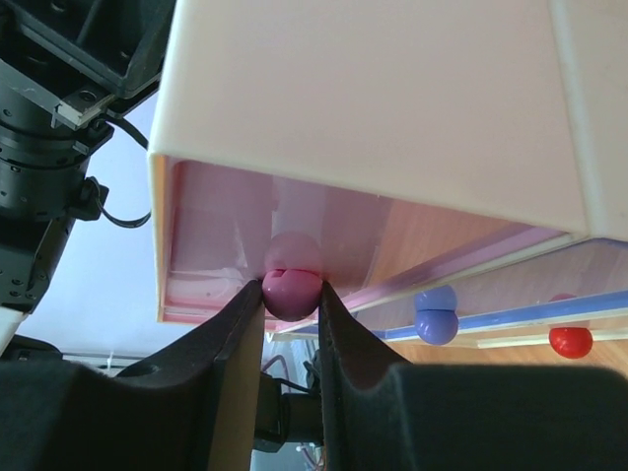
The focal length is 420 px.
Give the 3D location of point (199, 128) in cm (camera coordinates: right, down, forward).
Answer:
(-1.7, -1.6, 6.2)

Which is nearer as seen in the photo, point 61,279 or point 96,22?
point 96,22

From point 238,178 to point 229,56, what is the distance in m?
0.019

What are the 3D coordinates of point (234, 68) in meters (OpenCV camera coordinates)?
(-0.012, -0.026, 0.066)

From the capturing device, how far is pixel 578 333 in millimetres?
211

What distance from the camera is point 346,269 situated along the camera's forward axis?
124 millimetres

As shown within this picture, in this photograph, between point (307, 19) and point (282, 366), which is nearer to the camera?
point (307, 19)

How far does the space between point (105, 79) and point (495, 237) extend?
0.524 feet

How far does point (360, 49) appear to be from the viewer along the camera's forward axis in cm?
7.2

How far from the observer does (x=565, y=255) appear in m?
0.093

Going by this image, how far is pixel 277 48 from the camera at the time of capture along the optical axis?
6.8cm

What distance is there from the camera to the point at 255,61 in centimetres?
6.7

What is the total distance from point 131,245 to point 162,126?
73.5 cm

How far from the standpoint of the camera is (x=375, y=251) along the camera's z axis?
0.350ft

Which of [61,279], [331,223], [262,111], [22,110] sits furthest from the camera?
[61,279]

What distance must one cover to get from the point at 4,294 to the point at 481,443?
1.072 feet

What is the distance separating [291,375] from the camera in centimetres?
76.1

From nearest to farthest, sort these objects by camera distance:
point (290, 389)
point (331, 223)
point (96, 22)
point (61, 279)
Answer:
point (331, 223)
point (96, 22)
point (290, 389)
point (61, 279)

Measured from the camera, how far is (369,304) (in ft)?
0.529

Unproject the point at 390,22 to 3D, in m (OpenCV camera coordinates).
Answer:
(0.014, -0.038, 0.074)

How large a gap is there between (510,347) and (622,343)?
82 mm

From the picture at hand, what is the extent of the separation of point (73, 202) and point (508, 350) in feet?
1.014

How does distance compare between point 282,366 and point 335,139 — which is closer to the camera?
point 335,139
